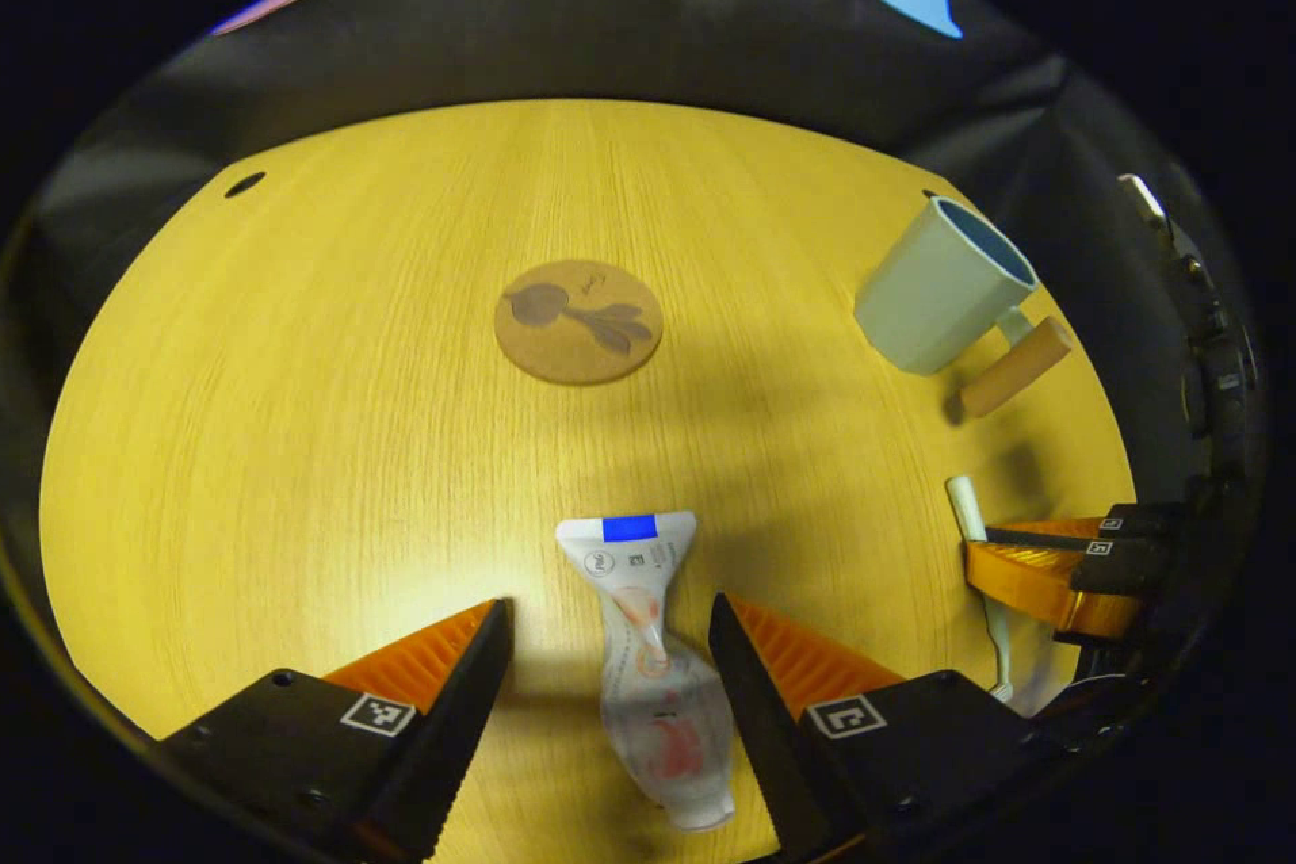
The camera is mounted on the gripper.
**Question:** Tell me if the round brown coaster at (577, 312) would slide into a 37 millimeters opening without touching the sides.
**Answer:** No

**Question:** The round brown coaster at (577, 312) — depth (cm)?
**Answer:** 21 centimeters

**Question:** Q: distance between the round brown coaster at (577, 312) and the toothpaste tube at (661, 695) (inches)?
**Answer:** 8 inches

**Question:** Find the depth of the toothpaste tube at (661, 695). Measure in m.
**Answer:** 0.12 meters

